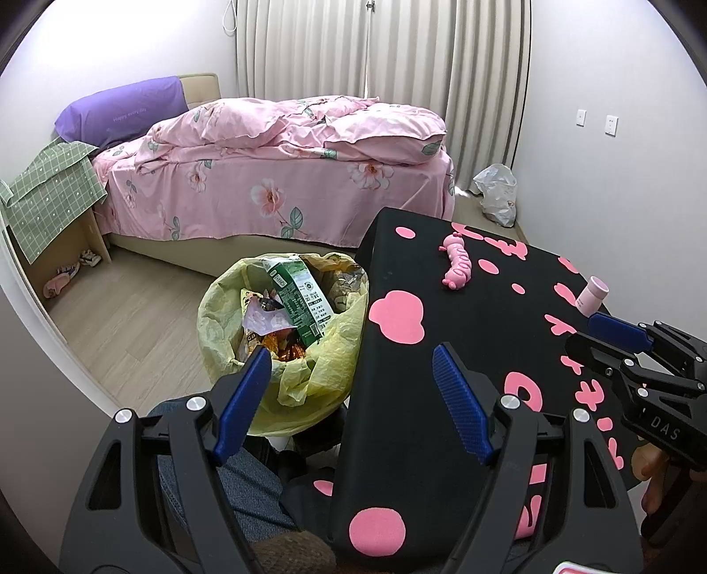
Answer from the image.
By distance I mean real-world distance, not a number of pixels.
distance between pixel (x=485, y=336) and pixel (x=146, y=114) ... 2.27 metres
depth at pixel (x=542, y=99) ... 1.22 metres
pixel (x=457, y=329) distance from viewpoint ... 0.31 metres
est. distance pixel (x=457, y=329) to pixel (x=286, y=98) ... 2.71 metres
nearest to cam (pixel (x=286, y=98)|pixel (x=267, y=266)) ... pixel (x=267, y=266)
